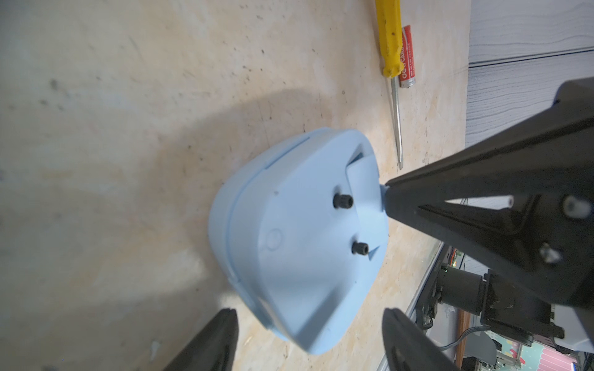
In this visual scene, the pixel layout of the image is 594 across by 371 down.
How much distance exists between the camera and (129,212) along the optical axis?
0.069 metres

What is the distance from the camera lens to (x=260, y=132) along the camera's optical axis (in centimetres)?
10.0

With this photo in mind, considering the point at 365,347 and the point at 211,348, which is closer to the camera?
the point at 211,348

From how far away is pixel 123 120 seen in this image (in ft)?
0.214

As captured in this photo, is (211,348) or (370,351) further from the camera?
(370,351)

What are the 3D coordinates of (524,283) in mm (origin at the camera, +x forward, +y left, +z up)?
(84, -90, -33)

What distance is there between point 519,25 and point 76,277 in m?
0.685

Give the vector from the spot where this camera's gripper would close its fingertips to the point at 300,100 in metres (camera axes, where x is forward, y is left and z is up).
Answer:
(0.021, 0.002, 0.100)

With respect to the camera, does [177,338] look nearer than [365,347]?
Yes

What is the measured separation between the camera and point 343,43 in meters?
0.138

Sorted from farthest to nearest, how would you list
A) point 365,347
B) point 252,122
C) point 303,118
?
point 365,347, point 303,118, point 252,122

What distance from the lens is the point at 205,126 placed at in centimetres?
8.2

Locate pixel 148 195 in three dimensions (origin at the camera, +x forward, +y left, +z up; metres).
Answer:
(0.072, 0.054, 0.000)

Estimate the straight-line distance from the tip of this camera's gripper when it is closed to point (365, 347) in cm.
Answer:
16.2

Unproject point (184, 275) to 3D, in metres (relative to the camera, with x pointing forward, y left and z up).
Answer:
(0.083, 0.047, -0.030)

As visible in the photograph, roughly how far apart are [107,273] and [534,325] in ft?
1.442

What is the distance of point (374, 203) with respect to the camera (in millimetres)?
109

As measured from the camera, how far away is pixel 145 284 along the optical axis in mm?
74

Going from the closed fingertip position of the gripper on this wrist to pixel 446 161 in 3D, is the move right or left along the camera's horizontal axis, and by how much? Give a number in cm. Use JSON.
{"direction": "right", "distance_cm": 6.2}

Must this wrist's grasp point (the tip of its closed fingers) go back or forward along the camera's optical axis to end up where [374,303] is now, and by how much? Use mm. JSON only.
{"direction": "forward", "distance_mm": 121}

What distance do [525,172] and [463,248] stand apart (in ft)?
0.128

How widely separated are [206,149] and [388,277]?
0.756 feet

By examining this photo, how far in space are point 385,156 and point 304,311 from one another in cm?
16.2

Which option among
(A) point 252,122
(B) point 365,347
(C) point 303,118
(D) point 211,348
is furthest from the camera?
(B) point 365,347

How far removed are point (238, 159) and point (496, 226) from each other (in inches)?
4.86

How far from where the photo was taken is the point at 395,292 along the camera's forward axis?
0.848ft

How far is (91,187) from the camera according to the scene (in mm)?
62
